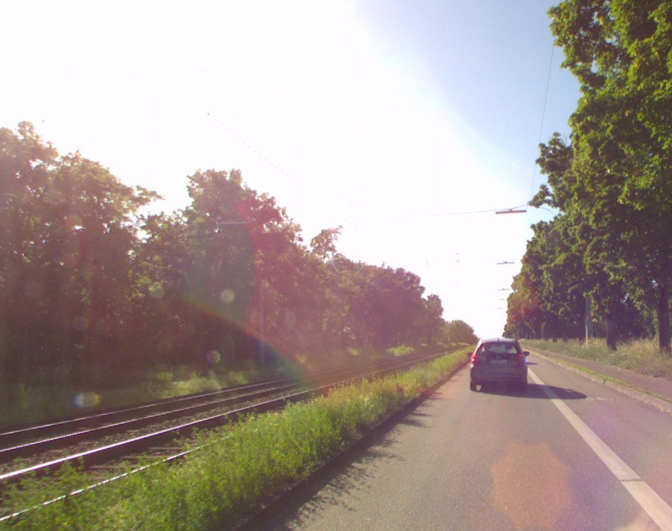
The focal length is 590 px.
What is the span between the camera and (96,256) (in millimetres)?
32861

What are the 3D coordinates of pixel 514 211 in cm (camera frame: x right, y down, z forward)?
(925, -283, 2979)

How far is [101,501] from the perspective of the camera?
5110mm

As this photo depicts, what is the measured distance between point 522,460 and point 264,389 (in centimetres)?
1644

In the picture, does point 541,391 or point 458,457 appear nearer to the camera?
point 458,457

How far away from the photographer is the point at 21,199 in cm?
3293

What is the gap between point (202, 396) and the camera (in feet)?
67.5

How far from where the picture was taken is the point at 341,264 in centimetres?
6242

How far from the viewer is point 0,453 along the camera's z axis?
11.1 m

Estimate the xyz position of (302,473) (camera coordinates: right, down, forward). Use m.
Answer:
(-0.30, 2.10, 6.15)

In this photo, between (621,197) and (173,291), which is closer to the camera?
(621,197)

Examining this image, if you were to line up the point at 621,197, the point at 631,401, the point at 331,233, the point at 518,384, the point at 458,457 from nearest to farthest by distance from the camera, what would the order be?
the point at 458,457, the point at 631,401, the point at 621,197, the point at 518,384, the point at 331,233

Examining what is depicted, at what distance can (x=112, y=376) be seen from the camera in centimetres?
3157

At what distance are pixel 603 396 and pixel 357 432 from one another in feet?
25.7

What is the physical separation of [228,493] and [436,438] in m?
4.45

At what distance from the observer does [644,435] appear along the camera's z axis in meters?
8.05

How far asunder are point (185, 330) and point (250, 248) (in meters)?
10.3

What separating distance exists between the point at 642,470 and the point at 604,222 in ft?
62.6

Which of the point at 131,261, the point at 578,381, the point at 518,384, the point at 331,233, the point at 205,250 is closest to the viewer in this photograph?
the point at 518,384

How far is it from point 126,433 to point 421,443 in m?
6.34

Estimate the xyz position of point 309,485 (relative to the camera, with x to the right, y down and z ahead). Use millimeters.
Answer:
(-235, 2240, 6193)

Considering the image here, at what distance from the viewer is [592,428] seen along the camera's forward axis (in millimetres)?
8832

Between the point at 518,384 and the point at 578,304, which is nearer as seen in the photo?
the point at 518,384
